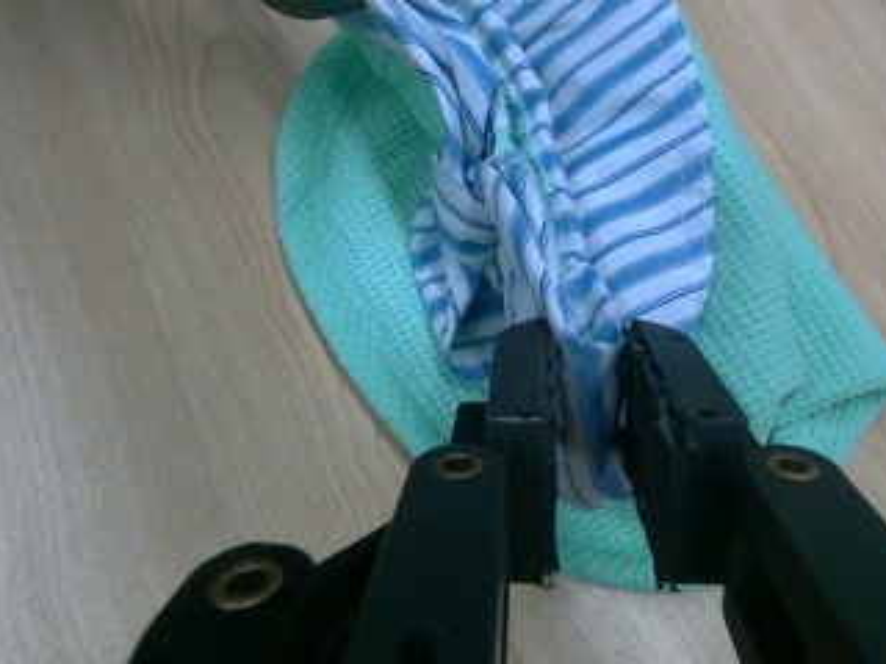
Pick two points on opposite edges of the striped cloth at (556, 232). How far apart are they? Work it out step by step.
Real size ≈ 7.0 cm
Endpoints: (417, 270), (709, 192)
Apparent size = √((709 − 417)² + (270 − 192)²) = 302 px
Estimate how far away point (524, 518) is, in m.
0.075
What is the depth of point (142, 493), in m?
0.127
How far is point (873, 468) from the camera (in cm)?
15.3
